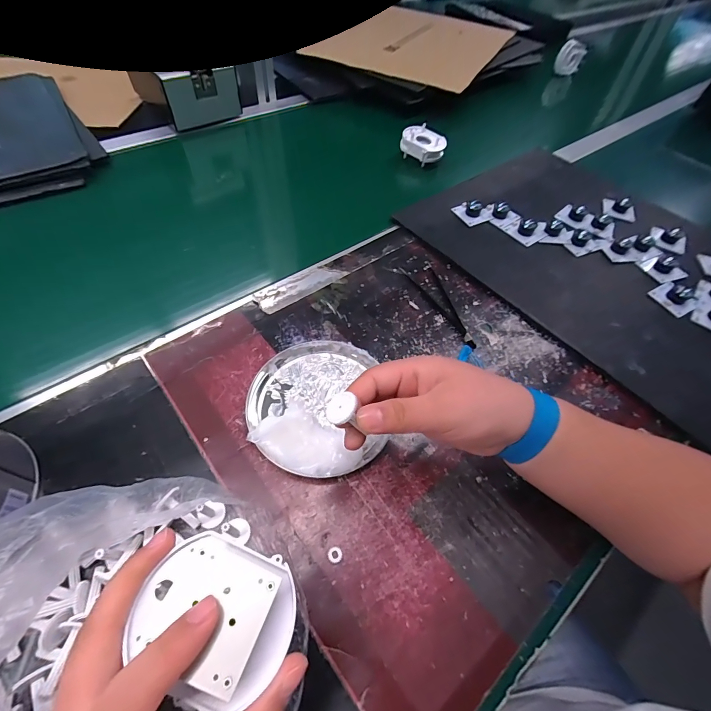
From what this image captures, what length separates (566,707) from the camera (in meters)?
0.31

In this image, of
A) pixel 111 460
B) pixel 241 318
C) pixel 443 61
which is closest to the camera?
pixel 111 460

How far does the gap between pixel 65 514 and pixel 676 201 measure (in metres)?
1.00

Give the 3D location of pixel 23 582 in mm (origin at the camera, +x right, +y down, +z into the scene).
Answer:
(-179, 122, 193)

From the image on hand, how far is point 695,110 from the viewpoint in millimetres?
848

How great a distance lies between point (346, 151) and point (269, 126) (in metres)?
0.17

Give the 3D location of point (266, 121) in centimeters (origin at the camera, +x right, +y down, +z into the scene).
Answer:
(-18.3, -48.0, 73.1)

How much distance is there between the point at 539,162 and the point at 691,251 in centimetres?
27.4

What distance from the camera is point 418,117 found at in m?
0.73

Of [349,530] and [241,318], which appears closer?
[349,530]

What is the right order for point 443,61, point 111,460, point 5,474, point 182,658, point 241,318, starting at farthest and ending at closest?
point 443,61
point 241,318
point 111,460
point 5,474
point 182,658

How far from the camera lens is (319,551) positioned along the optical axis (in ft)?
0.85

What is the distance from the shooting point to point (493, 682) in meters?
0.22

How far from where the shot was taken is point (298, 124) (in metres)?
0.75

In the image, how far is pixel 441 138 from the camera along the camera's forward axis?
0.57 metres

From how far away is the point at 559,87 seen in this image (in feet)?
3.08

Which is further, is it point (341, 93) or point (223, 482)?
point (341, 93)

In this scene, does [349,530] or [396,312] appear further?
[396,312]

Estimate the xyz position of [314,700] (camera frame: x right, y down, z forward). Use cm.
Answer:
(-2.4, 20.7, 21.4)

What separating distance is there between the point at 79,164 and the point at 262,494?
54.9 cm

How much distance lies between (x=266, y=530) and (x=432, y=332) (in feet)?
0.80

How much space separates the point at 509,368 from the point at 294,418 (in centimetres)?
22.1

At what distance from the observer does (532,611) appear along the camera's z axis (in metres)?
0.25
